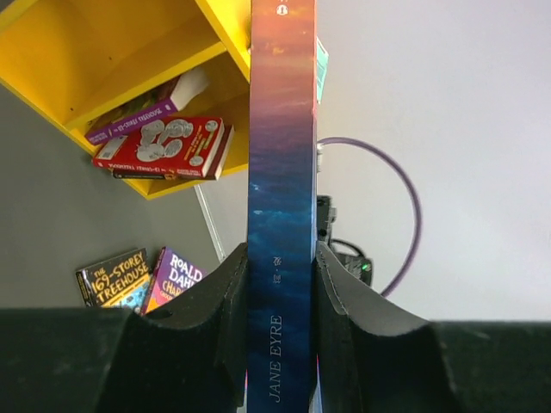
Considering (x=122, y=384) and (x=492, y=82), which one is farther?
(x=492, y=82)

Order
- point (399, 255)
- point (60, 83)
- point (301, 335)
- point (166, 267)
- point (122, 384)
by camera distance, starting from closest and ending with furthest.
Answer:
1. point (122, 384)
2. point (301, 335)
3. point (60, 83)
4. point (166, 267)
5. point (399, 255)

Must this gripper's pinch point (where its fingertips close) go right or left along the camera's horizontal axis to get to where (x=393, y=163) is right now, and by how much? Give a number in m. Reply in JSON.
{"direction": "right", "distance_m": 0.235}

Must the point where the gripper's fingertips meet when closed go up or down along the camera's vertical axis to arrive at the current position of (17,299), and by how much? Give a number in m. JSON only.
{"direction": "down", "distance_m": 0.104}

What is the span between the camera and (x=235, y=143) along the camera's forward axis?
24.00 inches

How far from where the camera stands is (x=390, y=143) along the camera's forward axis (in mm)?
697

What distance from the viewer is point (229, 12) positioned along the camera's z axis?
1.321ft

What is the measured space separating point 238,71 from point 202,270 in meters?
0.417

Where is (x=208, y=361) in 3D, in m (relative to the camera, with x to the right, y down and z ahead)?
(-0.013, 0.028, 0.061)

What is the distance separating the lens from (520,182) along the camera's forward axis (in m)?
0.634

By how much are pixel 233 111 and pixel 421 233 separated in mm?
474

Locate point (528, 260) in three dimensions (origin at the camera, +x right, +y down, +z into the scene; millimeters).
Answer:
(499, 107, 668)

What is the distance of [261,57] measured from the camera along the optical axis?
128mm

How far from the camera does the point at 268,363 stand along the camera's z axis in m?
0.118

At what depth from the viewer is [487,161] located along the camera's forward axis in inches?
25.31

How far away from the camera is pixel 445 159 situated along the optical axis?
0.669m

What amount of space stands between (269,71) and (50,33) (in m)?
0.616

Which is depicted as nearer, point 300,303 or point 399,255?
point 300,303

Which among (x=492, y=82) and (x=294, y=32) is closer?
(x=294, y=32)

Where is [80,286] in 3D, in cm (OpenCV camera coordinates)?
(-30.8, 12.2, 51.5)

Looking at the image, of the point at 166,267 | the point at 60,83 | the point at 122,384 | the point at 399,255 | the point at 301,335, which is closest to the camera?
the point at 122,384

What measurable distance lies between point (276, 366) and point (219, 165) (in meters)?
0.478

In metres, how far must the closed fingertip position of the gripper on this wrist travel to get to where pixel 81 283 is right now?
0.486

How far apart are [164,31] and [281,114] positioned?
2.006ft

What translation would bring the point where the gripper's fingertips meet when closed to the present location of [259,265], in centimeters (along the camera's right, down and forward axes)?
(-0.8, 0.2, -2.9)

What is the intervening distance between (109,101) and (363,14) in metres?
0.495

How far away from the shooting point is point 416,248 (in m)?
0.730
